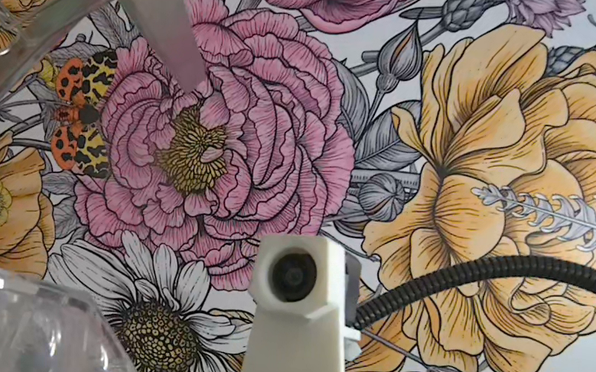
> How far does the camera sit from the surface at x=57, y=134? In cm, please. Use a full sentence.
The surface at x=57, y=134 sits 64.9 cm from the camera.
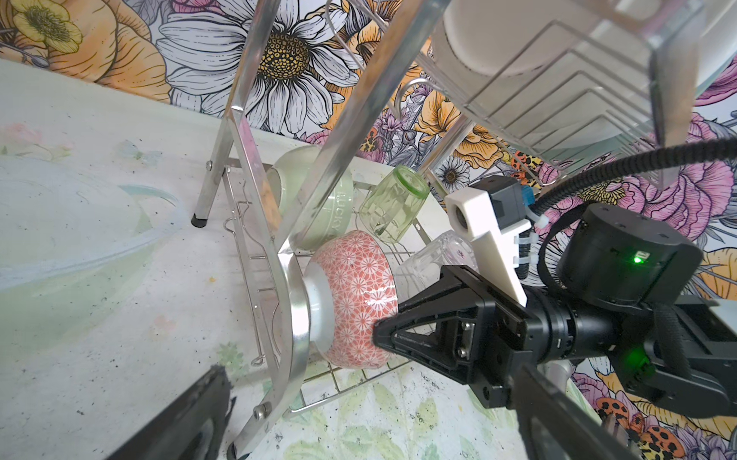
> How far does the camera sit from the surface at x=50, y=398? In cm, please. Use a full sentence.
The surface at x=50, y=398 sits 19.8 cm from the camera.
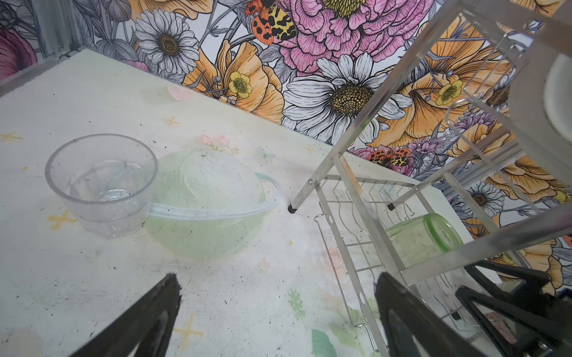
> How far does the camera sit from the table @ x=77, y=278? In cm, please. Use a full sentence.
The table @ x=77, y=278 sits 20.4 cm from the camera.
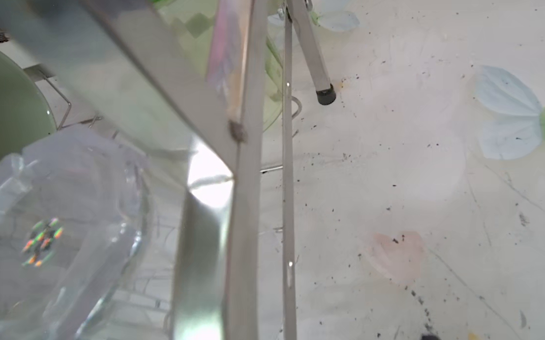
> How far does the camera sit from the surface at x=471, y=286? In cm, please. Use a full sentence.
The surface at x=471, y=286 sits 17.2 cm from the camera.
